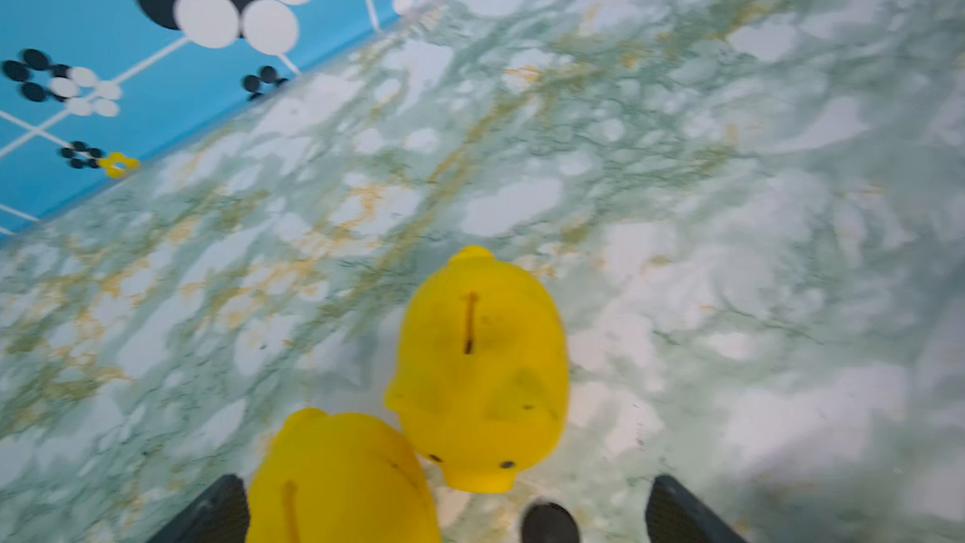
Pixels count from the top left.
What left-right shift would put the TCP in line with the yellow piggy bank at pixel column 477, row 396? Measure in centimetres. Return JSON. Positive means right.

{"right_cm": 1.9}

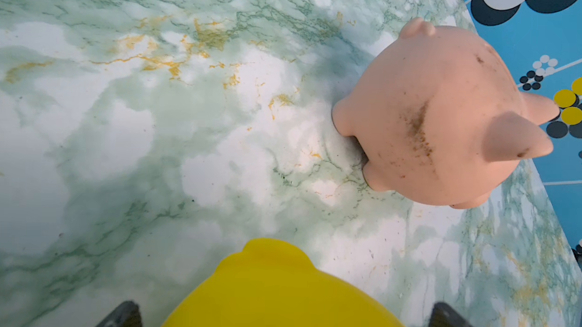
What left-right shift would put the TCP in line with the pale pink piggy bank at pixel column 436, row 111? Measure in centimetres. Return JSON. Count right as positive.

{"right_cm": 8.9}

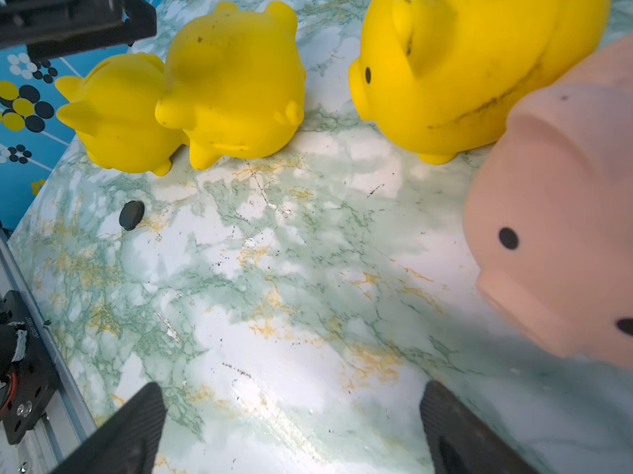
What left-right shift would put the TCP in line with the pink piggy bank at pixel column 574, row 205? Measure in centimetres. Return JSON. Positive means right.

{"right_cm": 8.4}

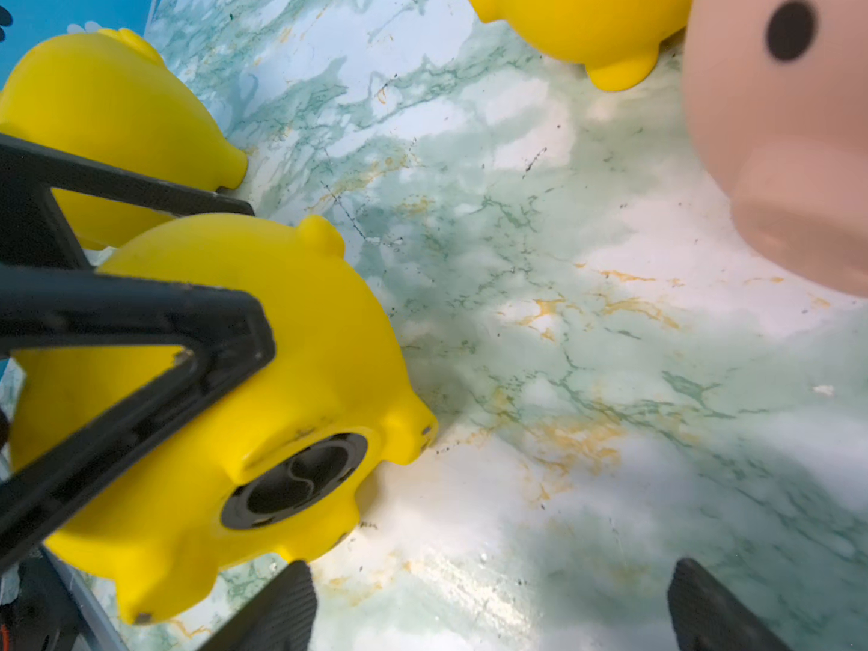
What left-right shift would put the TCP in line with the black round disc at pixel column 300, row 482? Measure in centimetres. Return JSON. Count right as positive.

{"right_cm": -5.7}

